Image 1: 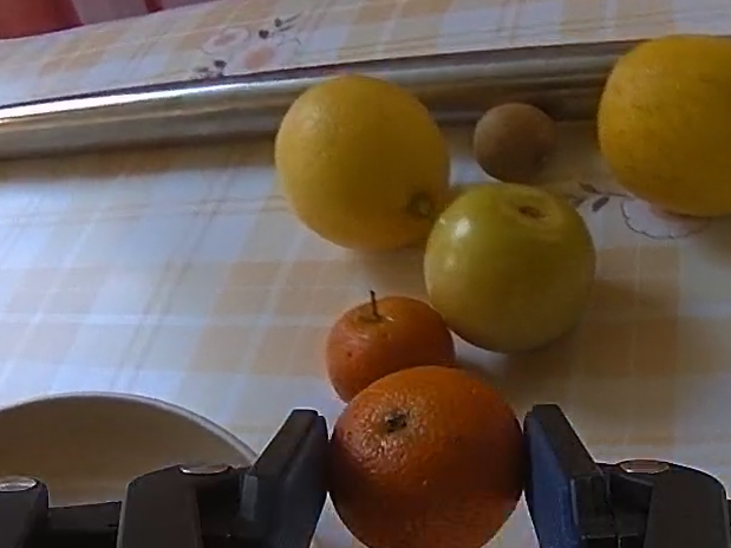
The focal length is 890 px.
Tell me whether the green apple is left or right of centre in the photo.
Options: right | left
right
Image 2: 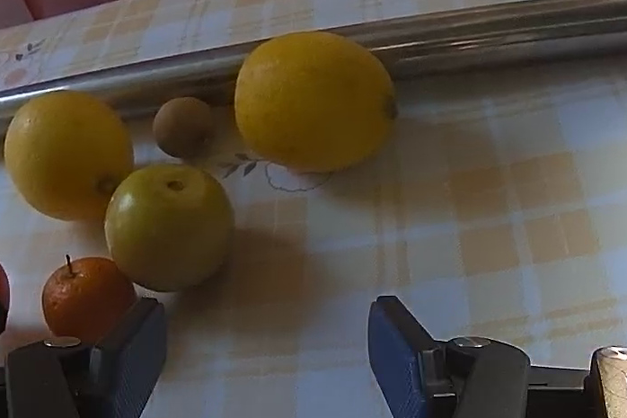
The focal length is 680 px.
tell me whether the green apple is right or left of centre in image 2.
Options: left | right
left
